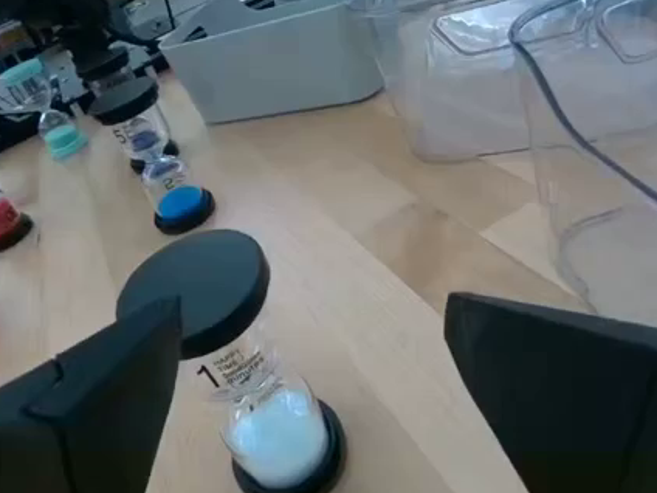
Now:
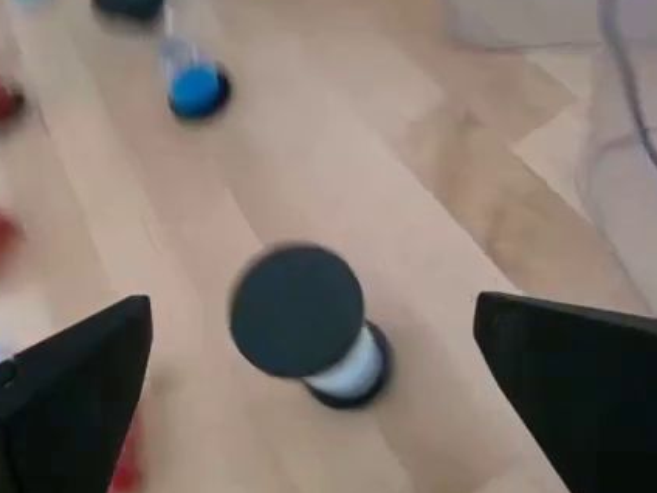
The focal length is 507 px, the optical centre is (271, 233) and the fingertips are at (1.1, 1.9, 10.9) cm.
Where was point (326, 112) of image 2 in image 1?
[300, 220]
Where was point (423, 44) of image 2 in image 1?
[393, 163]
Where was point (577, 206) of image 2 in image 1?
[555, 280]
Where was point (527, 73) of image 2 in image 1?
[491, 175]
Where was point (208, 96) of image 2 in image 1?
[191, 211]
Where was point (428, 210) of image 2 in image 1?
[396, 293]
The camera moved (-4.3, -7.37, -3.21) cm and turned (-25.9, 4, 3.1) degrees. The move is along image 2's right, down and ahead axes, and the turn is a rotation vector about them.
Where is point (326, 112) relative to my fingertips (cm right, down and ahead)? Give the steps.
Same point in image 1: (300, 220)
Lens distortion: small
Without the rotation = (300, 220) rotated by (25.9, -4, -3.1) degrees = (258, -30)
Shift in y = -30 - 112 = -142 px
Pixels from centre = -30 - 233 = -263 px
Depth = (focal length × move down - pixels from centre × move ahead) / shift = (507 × (-7.37) - (-263) × (-3.21)) / (-142) = (-3736.59 - 844.23) / (-142) = -4580.82 / (-142) = 32.3 cm
Right of the camera = (x - centre x) × depth / focal length = (326 - 271) × 32.3 / 507 = 3.5 cm
Down from the camera = (y - centre y) × depth / focal length = (112 - 233) × 32.3 / 507 = -7.7 cm
Offset = (right, down, depth) - fingertips = (3.5, -7.7, 32.3) - (1.1, 1.9, 10.9) = (2.4, -9.6, 21.4) cm
Between the fingers? no
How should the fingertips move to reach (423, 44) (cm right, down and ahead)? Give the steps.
Same point in image 1: (393, 163)
Lens distortion: small
Without the rotation = (393, 163) rotated by (25.9, -4, -3.1) degrees = (364, -110)
Shift in y = -110 - 44 = -154 px
Pixels from centre = -110 - 233 = -343 px
Depth = (focal length × move down - pixels from centre × move ahead) / shift = (507 × (-7.37) - (-343) × (-3.21)) / (-154) = (-3736.59 - 1101.03) / (-154) = -4837.62 / (-154) = 31.4 cm
Right of the camera = (x - centre x) × depth / focal length = (423 - 271) × 31.4 / 507 = 9.4 cm
Down from the camera = (y - centre y) × depth / focal length = (44 - 233) × 31.4 / 507 = -11.7 cm
Offset = (right, down, depth) - fingertips = (9.4, -11.7, 31.4) - (1.1, 1.9, 10.9) = (8.3, -13.6, 20.5) cm
Between the fingers? no
